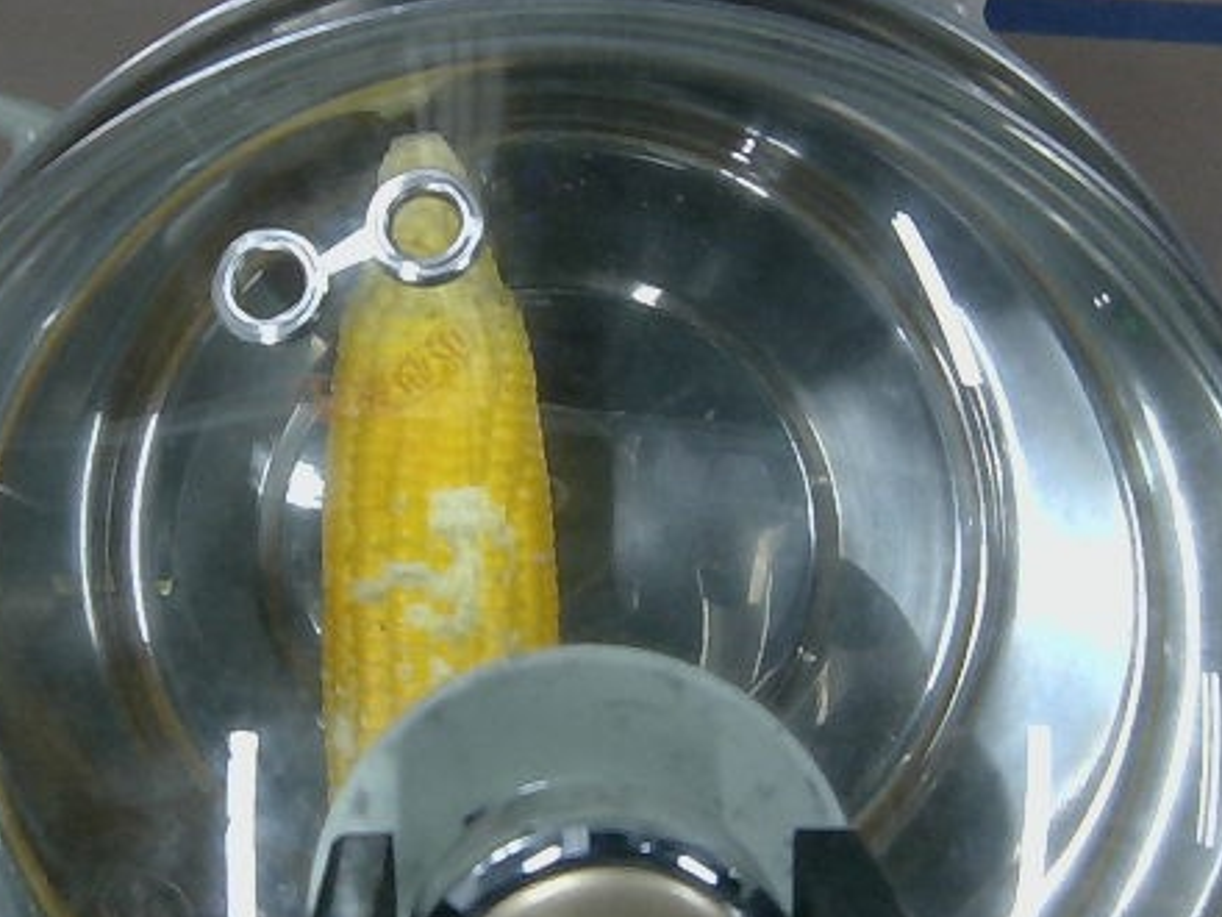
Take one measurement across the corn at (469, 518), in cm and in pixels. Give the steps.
Physical size ≈ 4.5 cm
Endpoints: (323, 518), (551, 518)
Apparent size = 551 - 323 = 228 px
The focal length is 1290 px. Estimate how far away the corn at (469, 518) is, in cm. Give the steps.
Distance from the camera = focal length · physical size / apparent size = 1290 · 4.5 / 228 = 25.5 cm
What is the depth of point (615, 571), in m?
0.294
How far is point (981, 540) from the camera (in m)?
0.252
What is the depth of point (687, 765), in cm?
16.0
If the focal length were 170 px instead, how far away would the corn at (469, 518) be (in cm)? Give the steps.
Distance from the camera = focal length · physical size / apparent size = 170 · 4.5 / 228 = 3.4 cm
